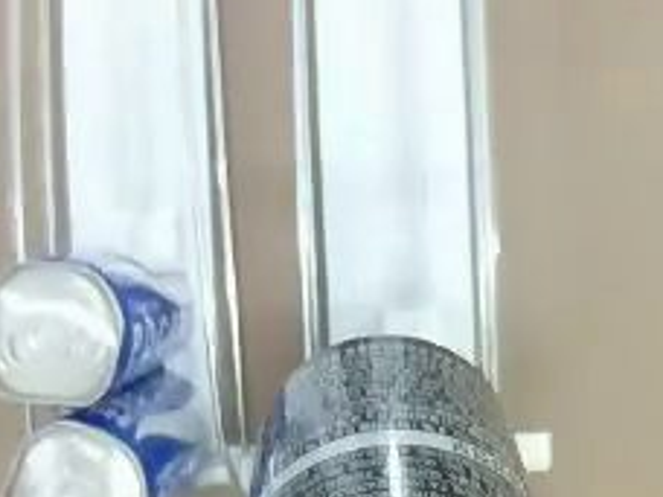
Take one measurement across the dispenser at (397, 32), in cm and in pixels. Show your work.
Physical size ≈ 8.2 cm
Opposite edges: (299, 35), (482, 31)
Apparent size = √((482 - 299)² + (35 - 31)²) = 183 px
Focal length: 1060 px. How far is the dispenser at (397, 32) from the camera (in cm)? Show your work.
Distance from the camera = focal length · physical size / apparent size = 1060 · 8.2 / 183 = 47.5 cm
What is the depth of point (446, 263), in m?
0.465
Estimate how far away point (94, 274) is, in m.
0.341
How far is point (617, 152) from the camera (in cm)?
46.2
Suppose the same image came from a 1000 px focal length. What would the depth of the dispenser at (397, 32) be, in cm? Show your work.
Distance from the camera = focal length · physical size / apparent size = 1000 · 8.2 / 183 = 44.8 cm
